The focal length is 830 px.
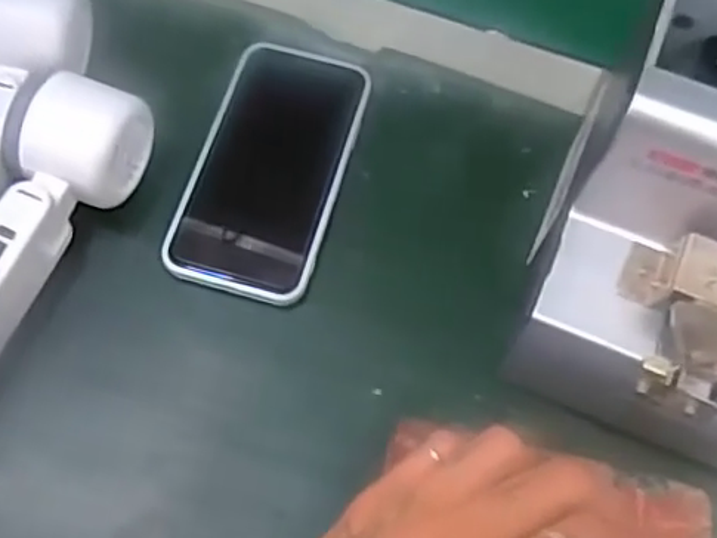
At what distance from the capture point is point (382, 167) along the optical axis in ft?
1.42

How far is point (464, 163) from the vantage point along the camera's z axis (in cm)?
43.9

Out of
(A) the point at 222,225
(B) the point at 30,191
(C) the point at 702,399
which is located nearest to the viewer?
(C) the point at 702,399

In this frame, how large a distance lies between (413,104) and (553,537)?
0.816 feet

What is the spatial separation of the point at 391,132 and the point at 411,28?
0.09 m

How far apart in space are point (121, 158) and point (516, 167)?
20.2cm

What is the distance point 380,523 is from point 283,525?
0.08 metres

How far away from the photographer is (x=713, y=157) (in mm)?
294

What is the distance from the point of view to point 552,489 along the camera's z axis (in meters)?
0.29

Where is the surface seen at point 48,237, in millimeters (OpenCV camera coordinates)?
(-145, -15, 381)

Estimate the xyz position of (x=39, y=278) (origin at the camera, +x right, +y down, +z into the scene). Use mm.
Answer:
(-150, 4, 383)

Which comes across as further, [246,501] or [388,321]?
[388,321]

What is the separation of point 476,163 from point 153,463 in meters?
0.22

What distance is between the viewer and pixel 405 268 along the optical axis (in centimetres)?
41.8

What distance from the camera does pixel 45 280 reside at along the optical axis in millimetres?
387

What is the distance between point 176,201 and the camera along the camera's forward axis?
41.4 centimetres

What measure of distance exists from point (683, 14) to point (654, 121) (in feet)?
0.27

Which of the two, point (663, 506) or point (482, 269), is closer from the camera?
point (663, 506)

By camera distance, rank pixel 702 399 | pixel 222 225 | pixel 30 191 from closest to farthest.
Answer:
pixel 702 399
pixel 30 191
pixel 222 225

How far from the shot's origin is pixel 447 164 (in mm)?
439

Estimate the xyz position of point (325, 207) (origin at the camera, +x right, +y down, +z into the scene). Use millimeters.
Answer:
(-17, -31, 420)

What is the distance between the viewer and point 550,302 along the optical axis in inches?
13.04

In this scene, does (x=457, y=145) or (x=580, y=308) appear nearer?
(x=580, y=308)
